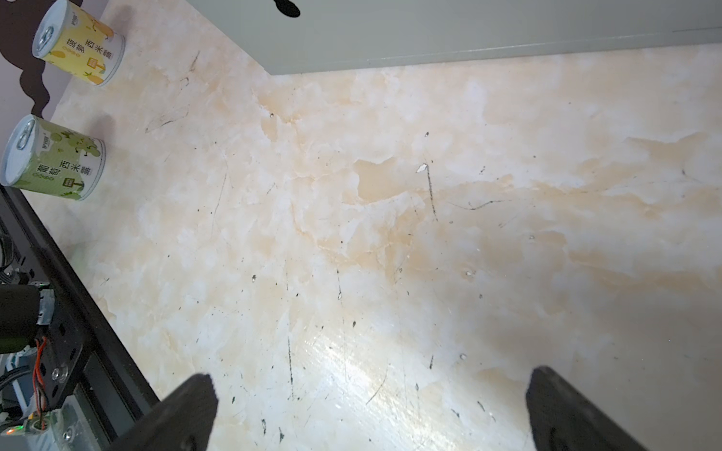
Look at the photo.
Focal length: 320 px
- Depth to the yellow can at pixel column 78, row 42, please. (Unit: centimetres)
- 38.1cm
- Estimate the distance that separates the green can at pixel column 53, row 157 and the yellow can at pixel column 78, row 42. (Unit: centimetres)
- 14.2cm
- Point column 226, row 30 and the green can at pixel column 53, row 157: which of them is farther from the lens?
- The green can at pixel column 53, row 157
- Point column 27, row 365 — depth? (Unit: centimetres)
- 37.4cm
- How long would a straight line from point column 550, row 214 to point column 501, row 432 be? (Unit: centimetres)
- 10.2cm
- Depth-wise, which is further back, point column 314, row 401 or point column 550, row 214?
- Point column 314, row 401
